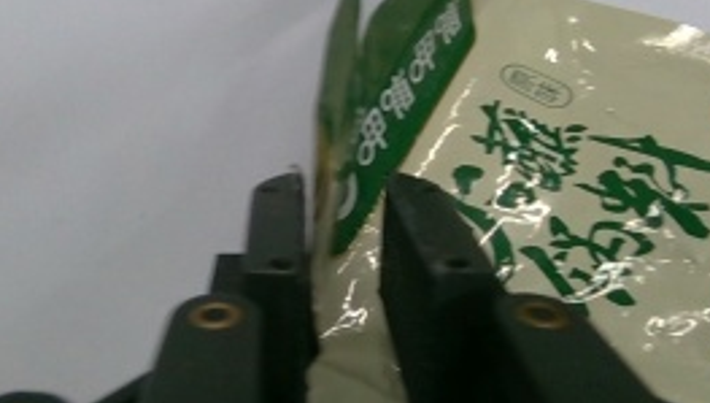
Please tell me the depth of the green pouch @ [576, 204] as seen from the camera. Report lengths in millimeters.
138
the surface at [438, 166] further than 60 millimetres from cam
yep
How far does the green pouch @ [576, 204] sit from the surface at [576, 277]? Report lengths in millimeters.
18
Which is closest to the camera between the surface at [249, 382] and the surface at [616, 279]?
surface at [249, 382]
